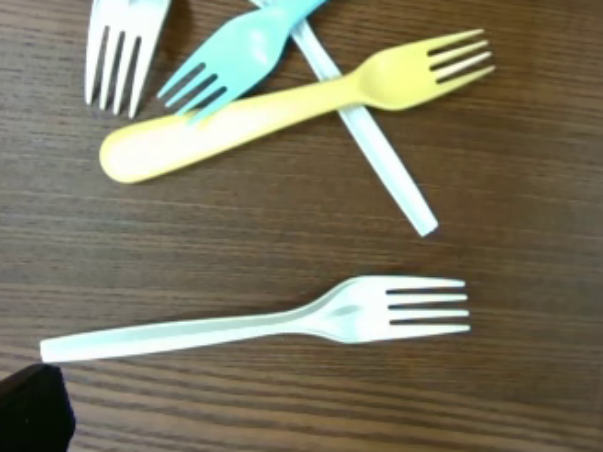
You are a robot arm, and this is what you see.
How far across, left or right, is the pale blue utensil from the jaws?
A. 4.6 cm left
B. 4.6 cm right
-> A.
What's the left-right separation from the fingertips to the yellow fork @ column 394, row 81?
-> 1.6 cm right
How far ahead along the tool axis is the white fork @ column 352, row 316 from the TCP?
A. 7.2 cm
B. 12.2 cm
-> B.
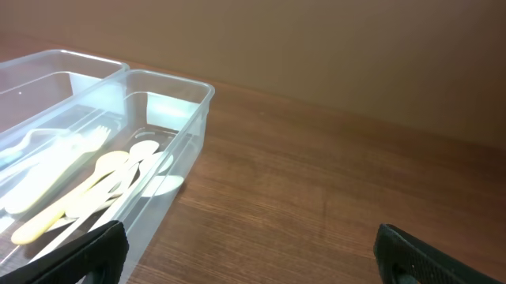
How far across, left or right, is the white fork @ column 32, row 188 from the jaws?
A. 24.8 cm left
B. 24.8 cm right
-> A.
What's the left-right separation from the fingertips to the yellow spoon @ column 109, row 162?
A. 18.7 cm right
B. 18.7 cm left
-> B.
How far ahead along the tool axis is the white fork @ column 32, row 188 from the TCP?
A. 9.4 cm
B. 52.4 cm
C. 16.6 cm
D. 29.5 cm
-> C.
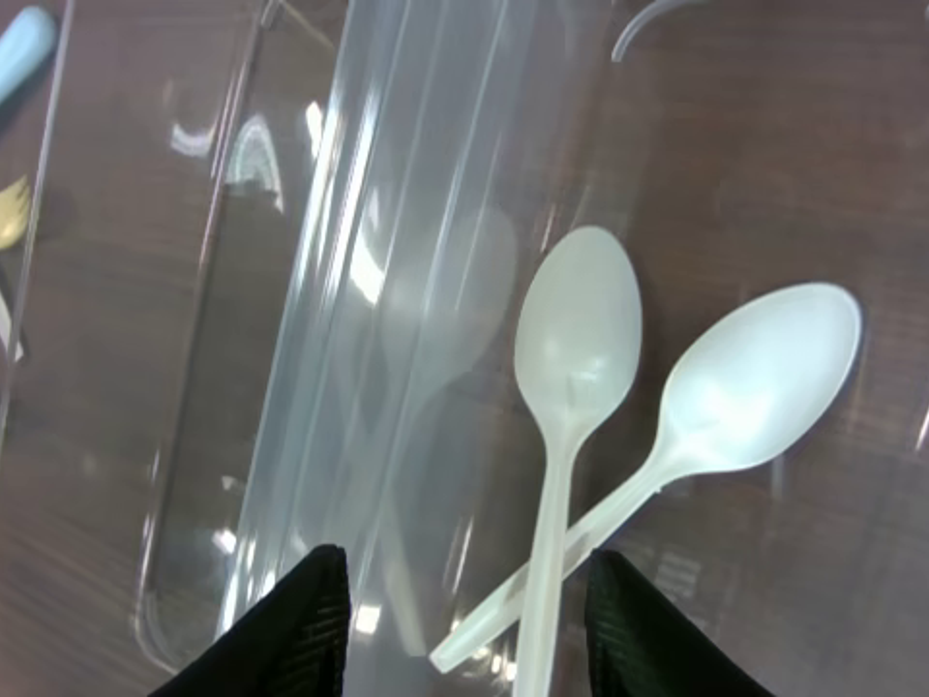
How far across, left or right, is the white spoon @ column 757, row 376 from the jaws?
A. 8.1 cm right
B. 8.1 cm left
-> A.
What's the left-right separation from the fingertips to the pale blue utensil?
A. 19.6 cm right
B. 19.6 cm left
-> B.
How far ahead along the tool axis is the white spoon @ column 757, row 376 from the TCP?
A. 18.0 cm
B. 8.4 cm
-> B.
